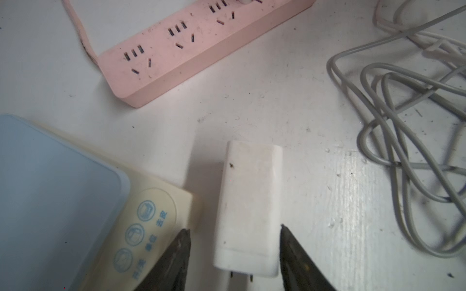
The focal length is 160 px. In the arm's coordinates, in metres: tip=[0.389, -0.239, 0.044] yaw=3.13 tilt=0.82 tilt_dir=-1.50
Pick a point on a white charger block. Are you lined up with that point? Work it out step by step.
White charger block: pixel (249, 201)
Going straight down, the gripper lands at: (232, 234)
Gap right in the picture ≈ 0.011 m
Gap up in the picture ≈ 0.017 m
Picture right, in the arm's axes = (cos(yaw), sin(yaw)) = (cos(3.13), sin(3.13)) = (-1.000, 0.012)
Picture up, in the arm's axes = (-sin(yaw), cos(yaw)) = (-0.012, -1.000)
Move = gap right × picture right + gap up × picture up = 0.011 × (-1.000, 0.012) + 0.017 × (-0.012, -1.000) = (-0.011, -0.017) m
Target = tip + move = (0.389, -0.239) + (-0.011, -0.017) = (0.378, -0.256) m
Distance to move = √((-0.011)² + (-0.017)²) = 0.02025 m
Lined up (within 0.02 m)? 0.02025 ≥ 0.02, so no
